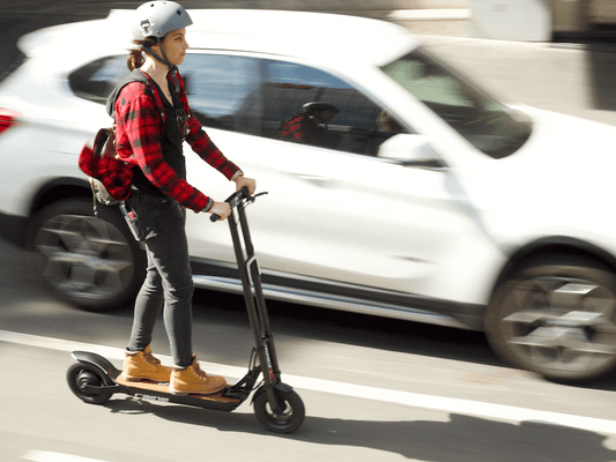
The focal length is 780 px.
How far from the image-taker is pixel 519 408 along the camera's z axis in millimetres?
3800

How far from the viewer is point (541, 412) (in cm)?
376

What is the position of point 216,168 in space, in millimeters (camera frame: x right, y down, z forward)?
(-420, -290, 3601)

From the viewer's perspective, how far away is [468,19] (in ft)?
27.6

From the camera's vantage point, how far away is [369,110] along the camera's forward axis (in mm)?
4114

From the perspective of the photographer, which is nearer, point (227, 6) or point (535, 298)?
point (535, 298)

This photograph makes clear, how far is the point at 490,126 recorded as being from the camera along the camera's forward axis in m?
4.34

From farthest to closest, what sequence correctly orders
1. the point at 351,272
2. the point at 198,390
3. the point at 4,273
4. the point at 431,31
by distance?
the point at 431,31, the point at 4,273, the point at 351,272, the point at 198,390

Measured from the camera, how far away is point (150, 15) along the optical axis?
303 centimetres

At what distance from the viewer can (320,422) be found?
3688 mm

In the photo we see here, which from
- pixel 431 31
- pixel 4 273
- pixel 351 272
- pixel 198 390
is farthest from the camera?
pixel 431 31

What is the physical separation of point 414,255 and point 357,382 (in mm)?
721

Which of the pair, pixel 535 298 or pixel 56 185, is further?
pixel 56 185

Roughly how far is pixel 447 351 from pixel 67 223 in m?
2.36

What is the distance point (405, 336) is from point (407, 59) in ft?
5.22

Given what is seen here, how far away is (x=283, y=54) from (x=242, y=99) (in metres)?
0.34

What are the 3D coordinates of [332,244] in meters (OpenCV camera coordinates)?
(0.13, 0.07, 4.18)

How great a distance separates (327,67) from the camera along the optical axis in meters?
4.17

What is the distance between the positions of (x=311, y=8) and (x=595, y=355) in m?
6.77

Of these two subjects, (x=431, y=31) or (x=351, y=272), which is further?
(x=431, y=31)

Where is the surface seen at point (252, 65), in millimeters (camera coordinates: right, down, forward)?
(-306, -915, 4320)

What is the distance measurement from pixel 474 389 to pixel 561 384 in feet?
1.50

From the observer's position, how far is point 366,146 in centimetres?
412
